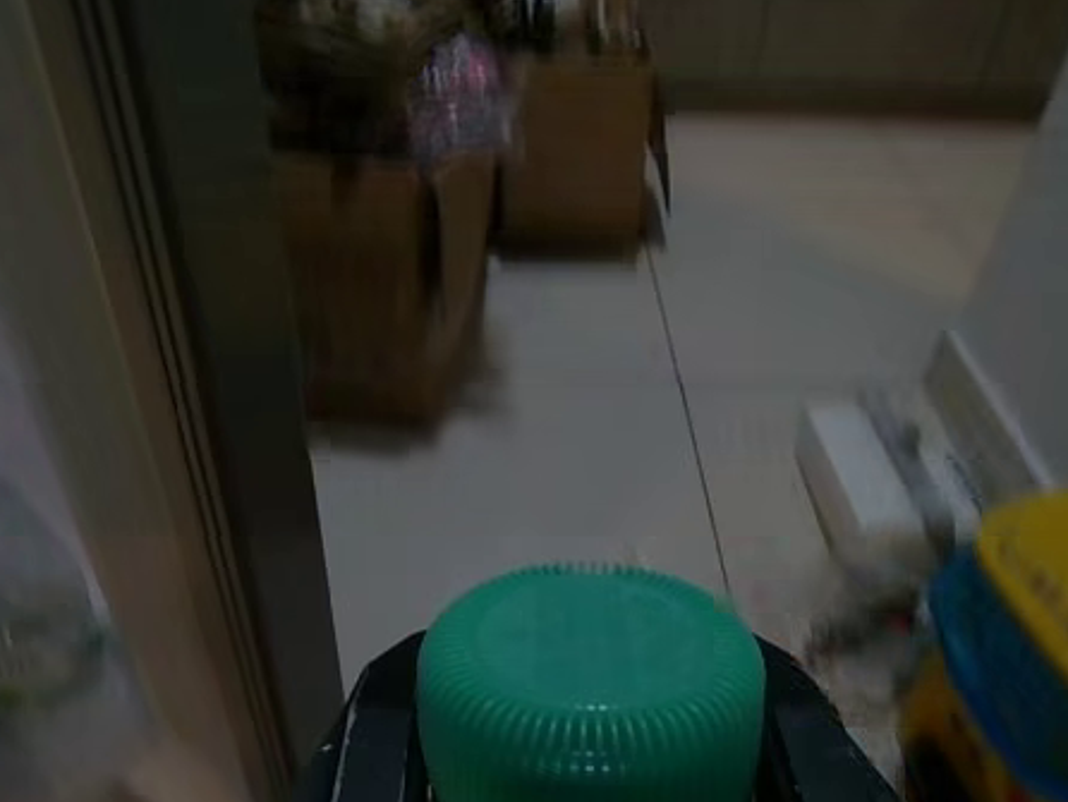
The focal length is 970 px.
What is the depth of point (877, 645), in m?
0.990
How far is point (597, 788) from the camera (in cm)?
6.6
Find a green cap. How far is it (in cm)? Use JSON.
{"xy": [592, 695], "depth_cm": 6.7}
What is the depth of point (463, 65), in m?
1.107
